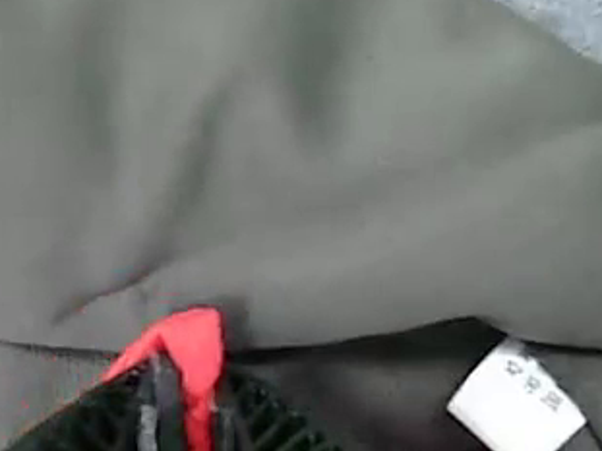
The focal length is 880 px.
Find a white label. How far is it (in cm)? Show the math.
Position in the image: (515, 405)
Edges: (484, 441), (549, 376)
Apparent size = sqrt((549 - 484)^2 + (441 - 376)^2) = 92 px
Actual size: about 1.4 cm
Depth = focal length * actual size / apparent size = 880 * 1.4 / 92 = 13.4 cm
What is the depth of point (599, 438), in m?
0.132
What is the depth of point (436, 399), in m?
0.145
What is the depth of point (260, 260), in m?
0.141
